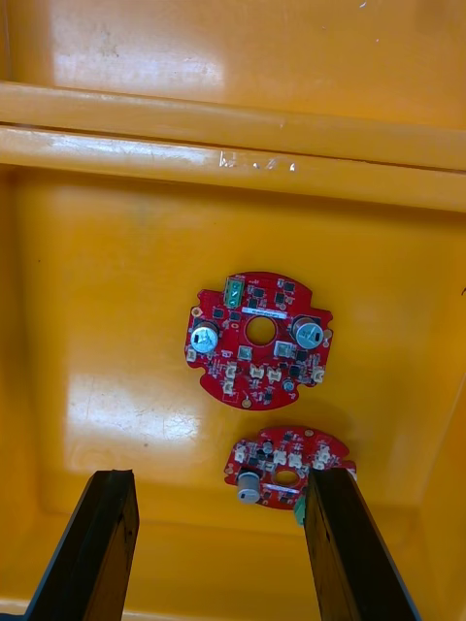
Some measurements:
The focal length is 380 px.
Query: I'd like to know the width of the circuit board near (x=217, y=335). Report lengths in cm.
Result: 9.2cm
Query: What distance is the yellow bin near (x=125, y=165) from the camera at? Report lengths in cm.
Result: 16.0cm
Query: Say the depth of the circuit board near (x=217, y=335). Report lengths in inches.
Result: 9.3in
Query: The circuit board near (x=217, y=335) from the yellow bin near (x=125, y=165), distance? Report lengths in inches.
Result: 4.6in
